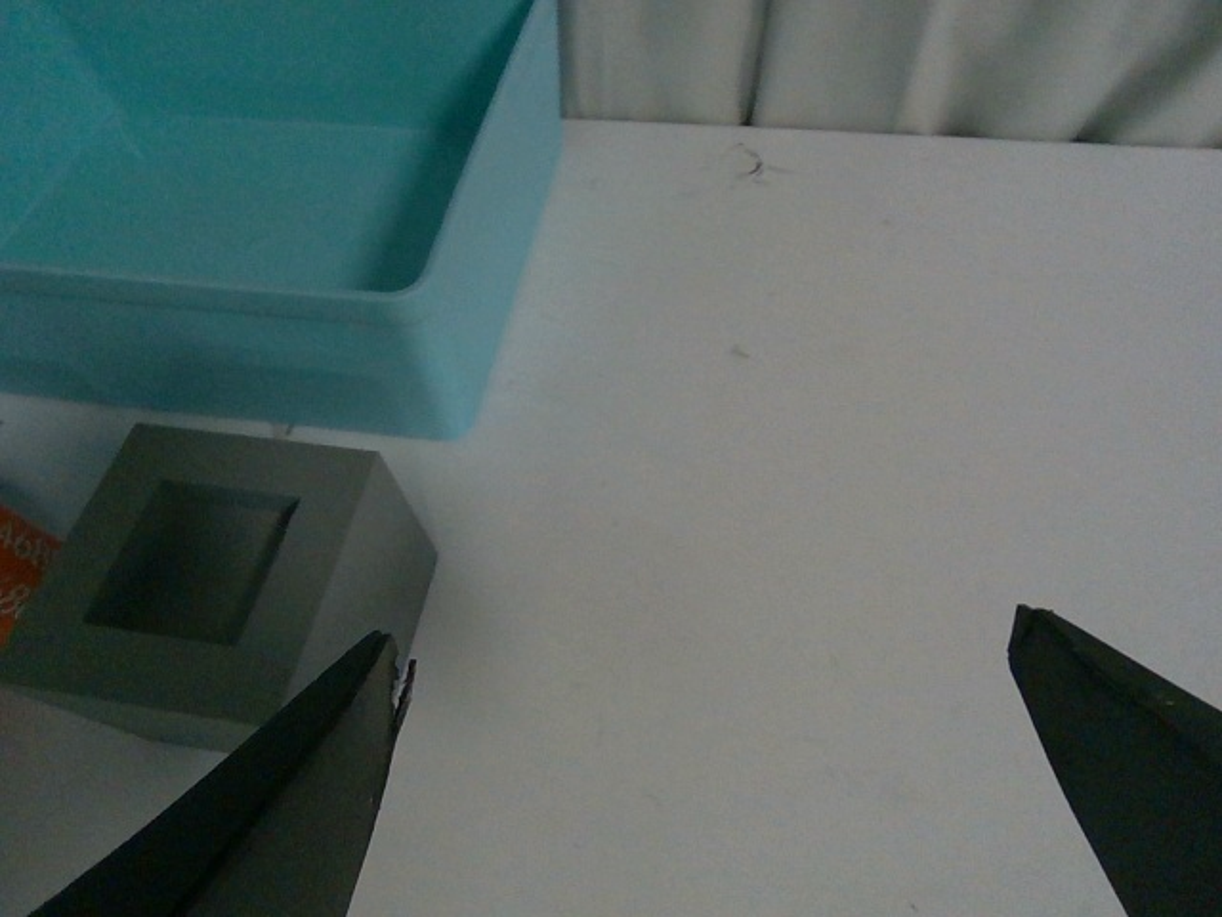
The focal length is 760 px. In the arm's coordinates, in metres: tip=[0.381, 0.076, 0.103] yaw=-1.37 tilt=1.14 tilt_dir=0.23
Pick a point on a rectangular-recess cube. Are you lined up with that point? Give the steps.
Rectangular-recess cube: pixel (210, 602)
Going straight down, the gripper lands at: (657, 857)
Error right in the image: about -0.137 m
Error up in the image: about 0.059 m
Image right, in the arm's axes = (cos(yaw), sin(yaw)) = (cos(-1.37), sin(-1.37)) = (0.199, -0.980)
Image up, in the arm's axes = (-sin(yaw), cos(yaw)) = (0.980, 0.199)
Move = error right * image right + error up * image up = -0.137 * (0.199, -0.980) + 0.059 * (0.980, 0.199) = (0.031, 0.146) m
Goal = tip + move = (0.381, 0.076) + (0.031, 0.146) = (0.412, 0.222) m
Length of the move = sqrt(0.031^2 + 0.146^2) = 0.149 m
Lined up (within 0.02 m)? 0.149 >= 0.02, so no
